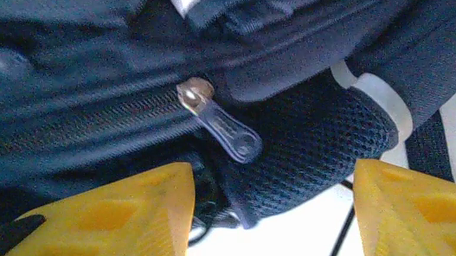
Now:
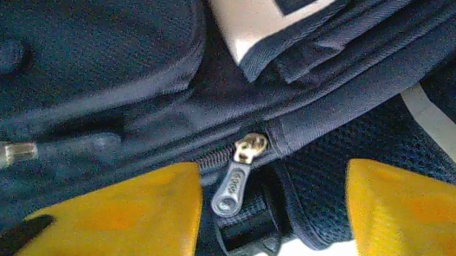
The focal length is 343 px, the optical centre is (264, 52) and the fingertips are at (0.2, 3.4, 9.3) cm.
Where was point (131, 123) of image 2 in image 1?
[44, 50]
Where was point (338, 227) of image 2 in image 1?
[275, 197]
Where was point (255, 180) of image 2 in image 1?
[185, 140]
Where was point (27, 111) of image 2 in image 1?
out of view
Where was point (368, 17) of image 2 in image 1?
out of view
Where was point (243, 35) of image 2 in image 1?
out of view
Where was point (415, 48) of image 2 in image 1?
[350, 24]
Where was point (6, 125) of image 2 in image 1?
out of view
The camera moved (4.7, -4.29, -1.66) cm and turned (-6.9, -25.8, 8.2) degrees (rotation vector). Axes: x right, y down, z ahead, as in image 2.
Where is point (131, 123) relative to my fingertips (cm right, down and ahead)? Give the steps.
In image 1: (44, 50)
Lens distortion: small
Corrected for the turn = (44, 50) rotated by (6.9, 25.8, -8.2) degrees = (221, 28)
Disparity in y = 28 - 123 = -95 px
Pixels from centre = 28 - 52 = -24 px
Depth = (focal length * move down - pixels from centre * move ahead) / disparity = (343 * (-4.29) - (-24) * (-1.66)) / (-95) = (-1471.47 - 39.84) / (-95) = -1511.31 / (-95) = 15.9 cm
Right of the camera = (x - centre x) * depth / focal length = (131 - 264) * 15.9 / 343 = -6.2 cm
Down from the camera = (y - centre y) * depth / focal length = (123 - 52) * 15.9 / 343 = 3.3 cm
From the fingertips = (right, down, depth) - fingertips = (-6.2, 3.3, 15.9) - (0.2, 3.4, 9.3) = (-6.4, -0.1, 6.6) cm
Between the fingers? no
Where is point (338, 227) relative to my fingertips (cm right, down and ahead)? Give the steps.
In image 1: (275, 197)
Lens distortion: small
Corrected for the turn = (275, 197) rotated by (6.9, 25.8, -8.2) degrees = (460, 151)
Disparity in x = 460 - 338 = 122 px
Pixels from centre = 460 - 264 = 196 px
Depth = (focal length * move right - pixels from centre * move ahead) / disparity = (343 * 4.7 - 196 * (-1.66)) / 122 = (1612.1 - (-325.36)) / 122 = 1937.46 / 122 = 15.9 cm
Right of the camera = (x - centre x) * depth / focal length = (338 - 264) * 15.9 / 343 = 3.4 cm
Down from the camera = (y - centre y) * depth / focal length = (227 - 52) * 15.9 / 343 = 8.1 cm
From the fingertips = (right, down, depth) - fingertips = (3.4, 8.1, 15.9) - (0.2, 3.4, 9.3) = (3.2, 4.7, 6.6) cm
Between the fingers? no
